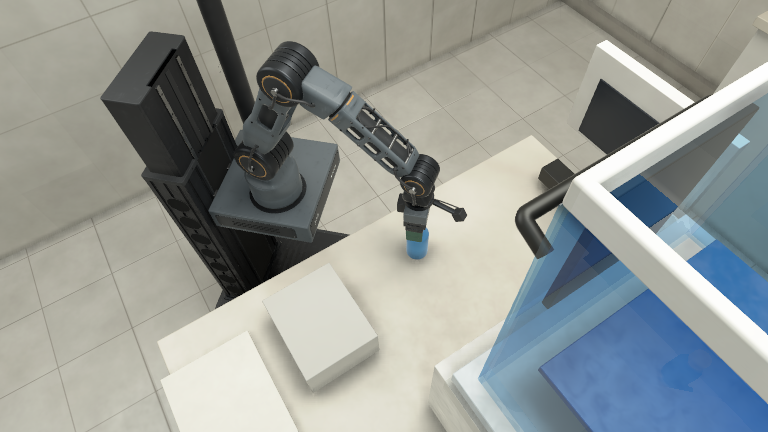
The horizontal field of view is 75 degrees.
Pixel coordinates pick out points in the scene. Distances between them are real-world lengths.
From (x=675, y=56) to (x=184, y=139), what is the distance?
266.7 cm

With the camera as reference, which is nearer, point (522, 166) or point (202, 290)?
point (522, 166)

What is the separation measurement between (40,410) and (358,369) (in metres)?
1.488

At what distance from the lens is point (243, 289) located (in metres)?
1.757

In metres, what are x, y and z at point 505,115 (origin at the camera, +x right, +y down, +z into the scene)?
(0.645, -0.533, 2.648)

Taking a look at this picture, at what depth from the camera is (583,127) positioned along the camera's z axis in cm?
117.7

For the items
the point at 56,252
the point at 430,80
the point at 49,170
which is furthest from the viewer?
the point at 430,80

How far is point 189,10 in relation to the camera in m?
1.917

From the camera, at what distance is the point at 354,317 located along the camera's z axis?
3.691 feet

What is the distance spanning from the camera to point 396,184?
7.941 ft

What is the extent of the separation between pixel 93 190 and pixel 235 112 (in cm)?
72.6

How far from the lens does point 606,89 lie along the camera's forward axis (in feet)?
3.487

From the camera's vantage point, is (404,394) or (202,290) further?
(202,290)

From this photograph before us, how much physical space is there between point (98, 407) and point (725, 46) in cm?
323.8

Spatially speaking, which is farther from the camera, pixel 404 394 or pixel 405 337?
pixel 405 337

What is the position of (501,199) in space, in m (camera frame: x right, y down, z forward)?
(0.332, -0.047, 1.410)

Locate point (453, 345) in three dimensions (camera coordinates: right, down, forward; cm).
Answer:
(16.5, 30.7, 118.5)

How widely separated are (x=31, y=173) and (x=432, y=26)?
2.021m

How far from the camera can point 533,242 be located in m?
0.606

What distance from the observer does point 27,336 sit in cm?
205.2

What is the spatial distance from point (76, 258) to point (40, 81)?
32.40 inches

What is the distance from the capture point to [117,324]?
2.069m

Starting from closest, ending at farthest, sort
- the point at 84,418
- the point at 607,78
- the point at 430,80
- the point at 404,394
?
the point at 607,78 < the point at 404,394 < the point at 84,418 < the point at 430,80
